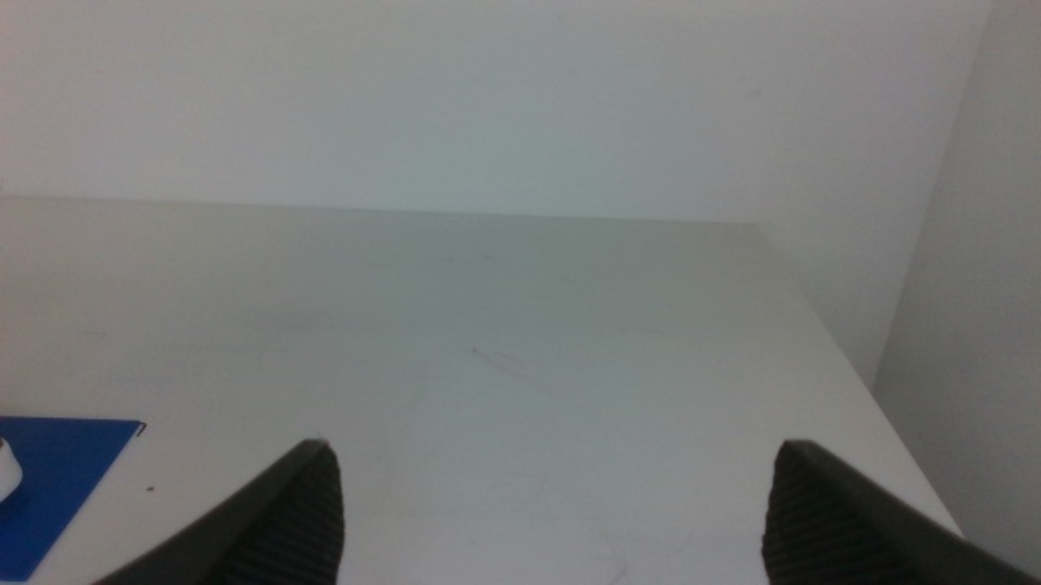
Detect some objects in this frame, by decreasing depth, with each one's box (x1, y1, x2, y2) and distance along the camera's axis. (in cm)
blue mat: [0, 416, 142, 582]; 35.5 cm
white cup: [0, 437, 23, 502]; 33.0 cm

